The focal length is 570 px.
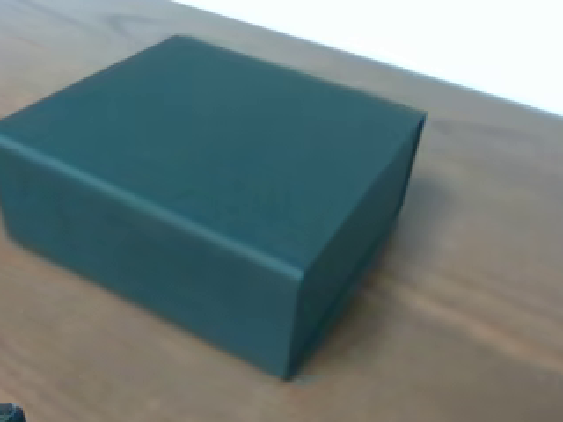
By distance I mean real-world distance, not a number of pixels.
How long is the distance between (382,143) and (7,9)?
20.95 inches

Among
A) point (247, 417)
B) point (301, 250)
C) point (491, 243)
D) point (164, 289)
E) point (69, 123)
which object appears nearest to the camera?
point (301, 250)

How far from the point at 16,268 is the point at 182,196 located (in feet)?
0.446

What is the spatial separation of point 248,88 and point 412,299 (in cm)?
17.3

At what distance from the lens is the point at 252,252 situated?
259 mm

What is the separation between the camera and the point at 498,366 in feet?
1.052

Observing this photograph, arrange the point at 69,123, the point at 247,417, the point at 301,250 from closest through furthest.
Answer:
the point at 301,250 < the point at 247,417 < the point at 69,123

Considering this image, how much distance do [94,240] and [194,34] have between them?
1.331 feet

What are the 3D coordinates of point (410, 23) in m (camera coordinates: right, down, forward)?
(0.142, -0.205, 0.631)

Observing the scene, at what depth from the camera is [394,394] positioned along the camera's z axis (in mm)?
300

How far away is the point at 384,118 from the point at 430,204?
105 mm

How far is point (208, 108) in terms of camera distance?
356 millimetres

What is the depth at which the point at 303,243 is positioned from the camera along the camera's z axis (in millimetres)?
265

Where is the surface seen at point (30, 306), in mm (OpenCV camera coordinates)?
(-143, 55, 327)

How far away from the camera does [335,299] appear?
0.323 m

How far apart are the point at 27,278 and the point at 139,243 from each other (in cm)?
9.6

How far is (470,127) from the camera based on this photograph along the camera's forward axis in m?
0.544

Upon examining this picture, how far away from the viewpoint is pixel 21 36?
61.3 cm

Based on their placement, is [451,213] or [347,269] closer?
[347,269]

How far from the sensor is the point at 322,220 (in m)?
0.279

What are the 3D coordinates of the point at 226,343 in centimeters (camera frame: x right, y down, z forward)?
(-3.0, 7.2, 30.6)

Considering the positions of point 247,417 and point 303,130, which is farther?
point 303,130

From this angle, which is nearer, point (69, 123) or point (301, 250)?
point (301, 250)
